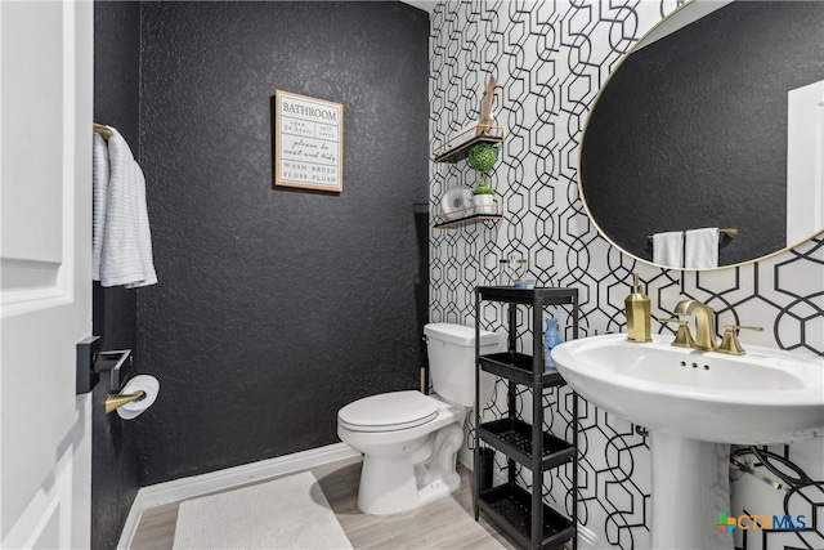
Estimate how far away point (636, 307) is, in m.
1.20
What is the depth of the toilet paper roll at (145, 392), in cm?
136.1
